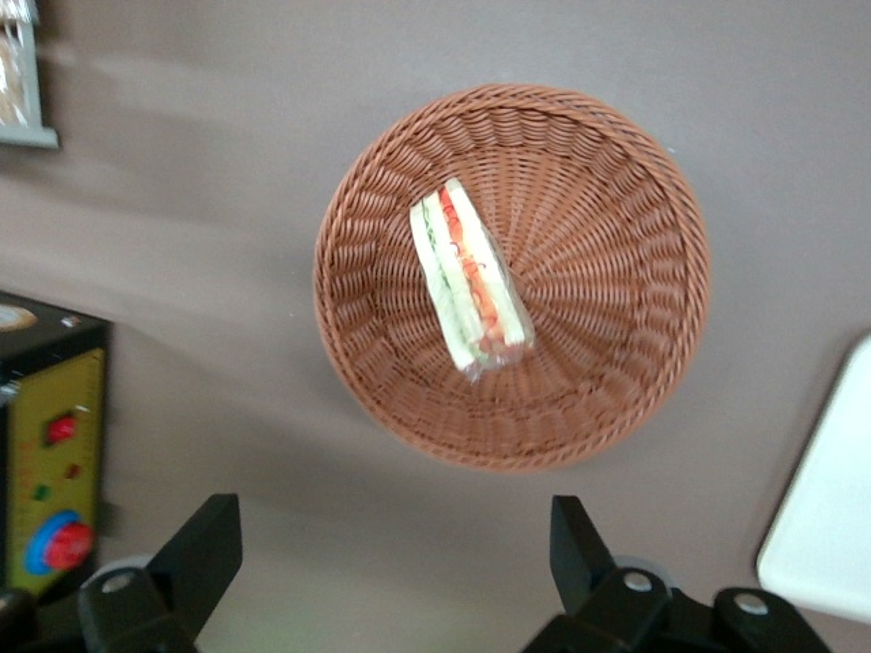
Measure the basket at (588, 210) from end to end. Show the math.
Real span ≈ 28.8 cm
Edges: (315, 278), (707, 278)
Span in pixels = 707 − 315 = 392 px
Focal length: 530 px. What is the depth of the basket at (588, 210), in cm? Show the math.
Distance = focal length × real span / span in pixels = 530 × 28.8 / 392 = 38.9 cm
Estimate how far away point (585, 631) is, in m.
0.083
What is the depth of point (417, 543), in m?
0.526
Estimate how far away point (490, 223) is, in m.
0.418
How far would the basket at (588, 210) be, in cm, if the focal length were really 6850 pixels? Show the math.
Distance = focal length × real span / span in pixels = 6850 × 28.8 / 392 = 503.3 cm
